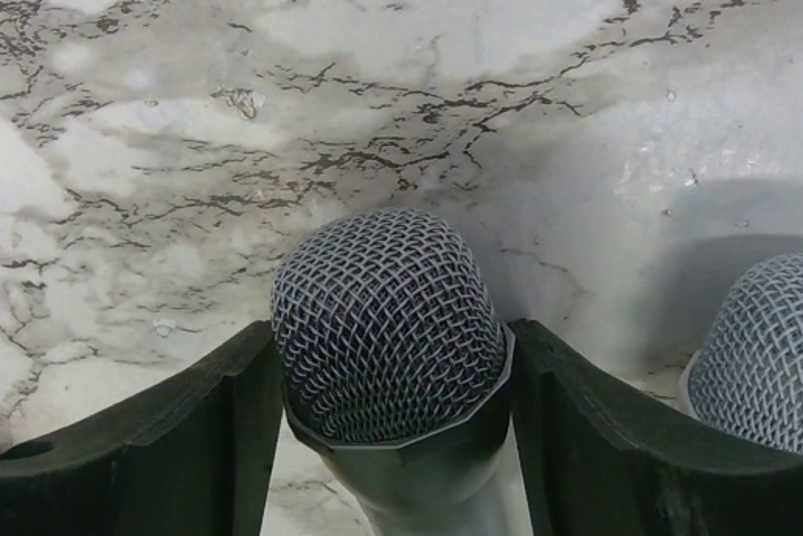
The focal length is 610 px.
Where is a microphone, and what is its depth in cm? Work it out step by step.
Location: (395, 345)
Opposite edges: (291, 427), (508, 413)
Size in pixels = √((508 − 291)² + (427 − 413)²) = 217 px
True size ≈ 4.5 cm
Distance from the camera = focal length × true size ÷ size in pixels = 610 × 4.5 ÷ 217 = 12.6 cm
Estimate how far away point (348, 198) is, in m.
0.142
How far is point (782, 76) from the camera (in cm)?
11.9
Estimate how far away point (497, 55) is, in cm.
12.4
